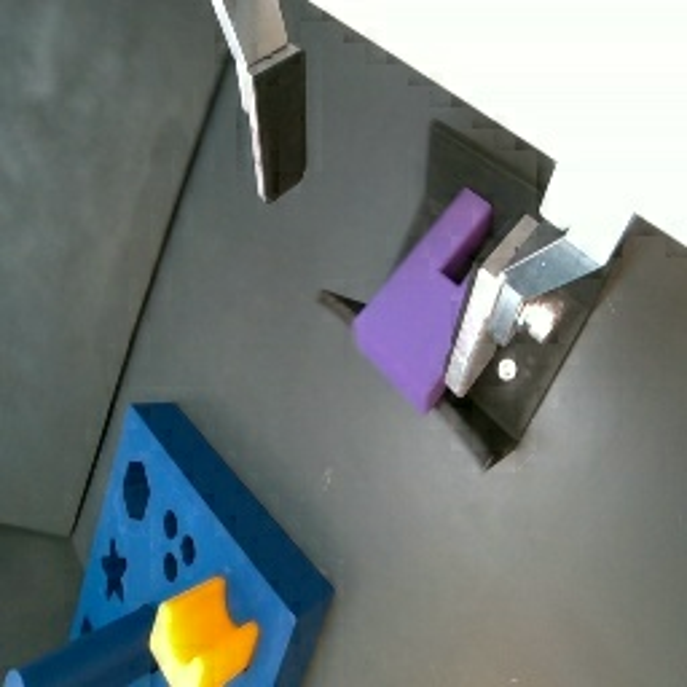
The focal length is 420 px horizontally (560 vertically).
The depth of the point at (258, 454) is 37.4 cm.
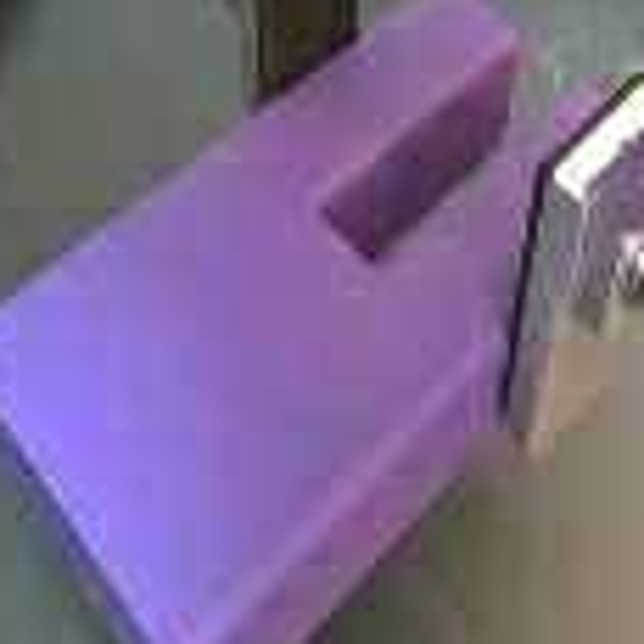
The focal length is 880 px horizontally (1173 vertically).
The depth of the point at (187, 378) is 12.7 cm.
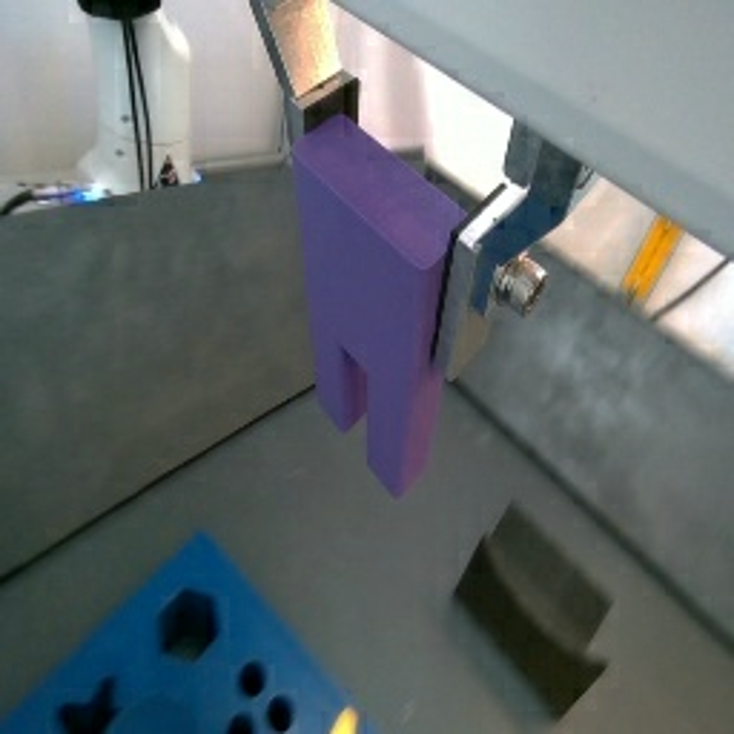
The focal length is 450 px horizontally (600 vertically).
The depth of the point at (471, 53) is 7.2 cm.
